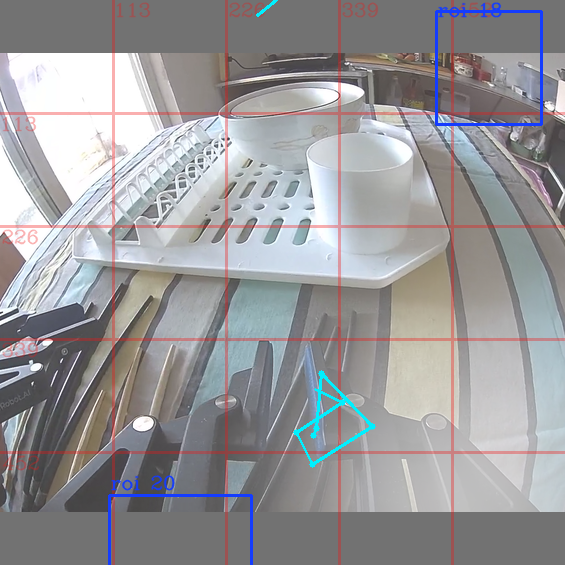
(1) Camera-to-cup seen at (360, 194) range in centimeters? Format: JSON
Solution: {"result_cm": 13.8}
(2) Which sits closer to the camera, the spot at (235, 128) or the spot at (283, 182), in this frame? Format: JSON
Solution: {"result": "spot at (235, 128)"}
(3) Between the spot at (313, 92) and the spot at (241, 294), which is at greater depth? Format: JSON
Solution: {"result": "spot at (313, 92)"}
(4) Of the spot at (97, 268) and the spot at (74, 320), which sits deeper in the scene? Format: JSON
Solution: {"result": "spot at (97, 268)"}
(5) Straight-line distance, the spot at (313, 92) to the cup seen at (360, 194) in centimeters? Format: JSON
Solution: {"result_cm": 21.1}
